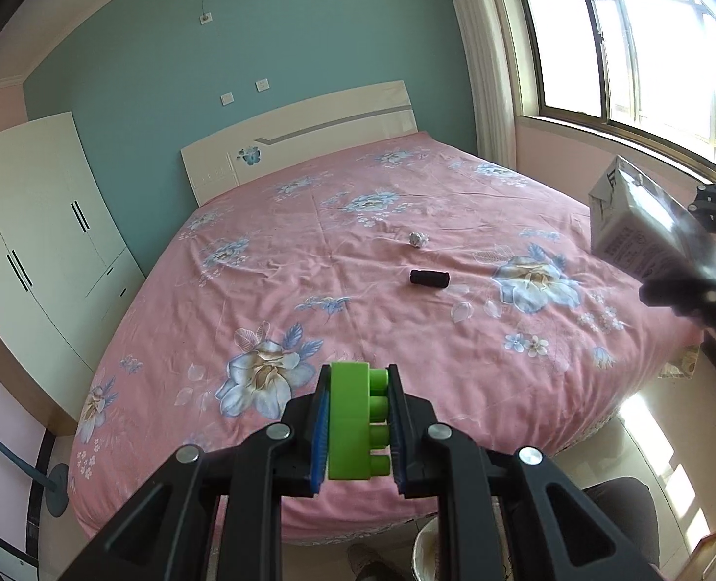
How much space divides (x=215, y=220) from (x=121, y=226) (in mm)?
1418

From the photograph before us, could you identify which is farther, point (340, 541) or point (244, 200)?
point (244, 200)

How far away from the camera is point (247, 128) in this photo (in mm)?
1888

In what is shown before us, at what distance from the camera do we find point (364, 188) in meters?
1.324

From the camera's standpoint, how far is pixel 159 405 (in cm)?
54.2

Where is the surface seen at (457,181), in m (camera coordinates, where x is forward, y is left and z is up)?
(1.148, -0.414, 0.457)

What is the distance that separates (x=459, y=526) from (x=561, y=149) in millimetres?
2076

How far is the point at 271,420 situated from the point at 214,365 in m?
0.234

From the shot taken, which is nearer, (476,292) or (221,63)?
(476,292)

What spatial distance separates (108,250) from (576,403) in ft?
9.653

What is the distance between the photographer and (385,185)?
1.290 m

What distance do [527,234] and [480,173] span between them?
58.3 cm

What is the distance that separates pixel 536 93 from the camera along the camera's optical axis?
5.032 feet

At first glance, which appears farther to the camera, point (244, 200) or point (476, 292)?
point (244, 200)

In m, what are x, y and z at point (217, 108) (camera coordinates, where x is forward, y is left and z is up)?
(1.781, 1.058, 1.380)

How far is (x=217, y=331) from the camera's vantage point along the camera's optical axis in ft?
2.342

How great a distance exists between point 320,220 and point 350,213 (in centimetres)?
12.5

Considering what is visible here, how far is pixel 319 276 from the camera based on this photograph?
31.72 inches

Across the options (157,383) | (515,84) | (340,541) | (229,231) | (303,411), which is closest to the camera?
(303,411)

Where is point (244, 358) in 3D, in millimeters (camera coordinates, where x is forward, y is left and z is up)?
(616, 251, -147)

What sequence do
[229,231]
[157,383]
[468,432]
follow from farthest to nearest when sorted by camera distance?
[229,231], [157,383], [468,432]

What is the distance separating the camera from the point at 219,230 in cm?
141.7

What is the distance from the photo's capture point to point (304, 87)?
72.72 inches
